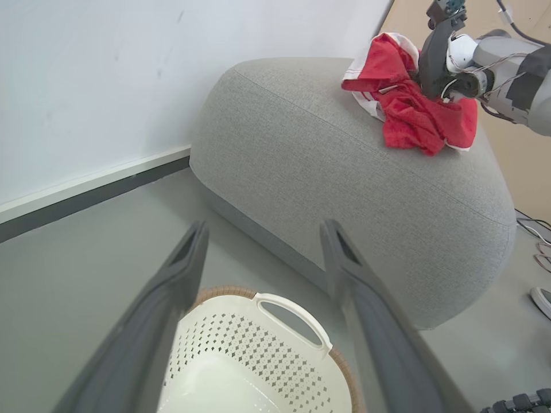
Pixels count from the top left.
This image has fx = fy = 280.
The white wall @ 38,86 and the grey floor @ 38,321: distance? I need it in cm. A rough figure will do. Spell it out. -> thirty-two centimetres
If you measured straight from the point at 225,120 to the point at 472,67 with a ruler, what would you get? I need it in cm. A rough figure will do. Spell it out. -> thirty-five centimetres
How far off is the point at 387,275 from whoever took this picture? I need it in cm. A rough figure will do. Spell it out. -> forty-three centimetres
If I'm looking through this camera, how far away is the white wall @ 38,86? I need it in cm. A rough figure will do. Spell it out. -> thirty-five centimetres
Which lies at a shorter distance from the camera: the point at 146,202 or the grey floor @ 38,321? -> the grey floor @ 38,321
